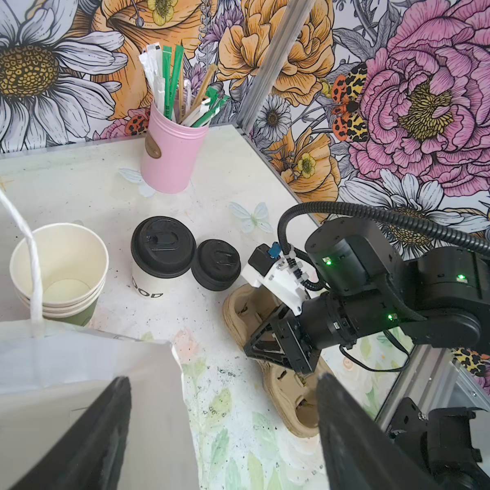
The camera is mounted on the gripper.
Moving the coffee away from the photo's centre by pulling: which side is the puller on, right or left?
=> Left
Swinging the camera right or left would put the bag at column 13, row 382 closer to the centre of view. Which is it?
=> Left
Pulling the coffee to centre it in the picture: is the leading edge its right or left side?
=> Right
